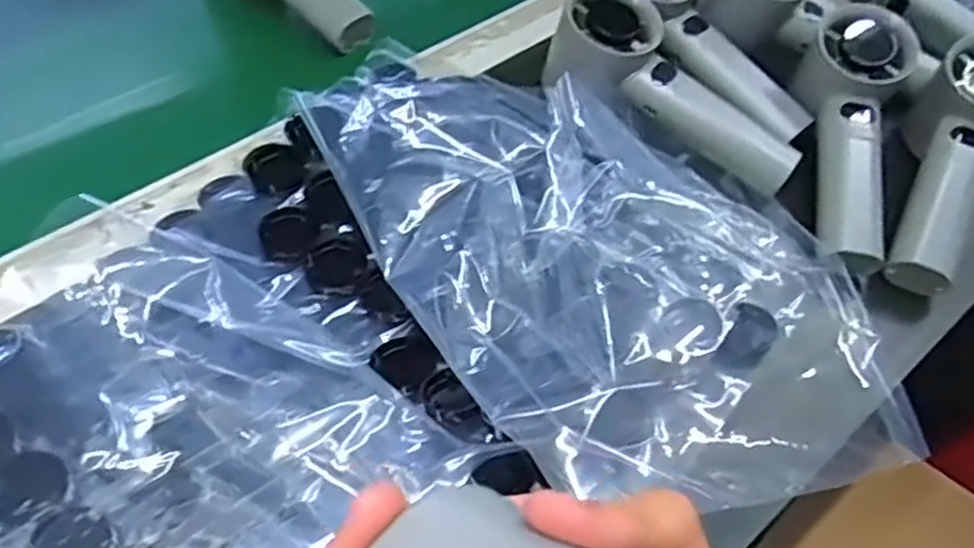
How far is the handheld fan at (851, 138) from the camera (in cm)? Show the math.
Opposite edges: (868, 5), (827, 253)
Actual size: about 14.3 cm
Size in pixels = sqrt((868 - 827)^2 + (253 - 5)^2) = 251 px
Focal length: about 730 px
Depth = focal length * actual size / size in pixels = 730 * 14.3 / 251 = 41.6 cm
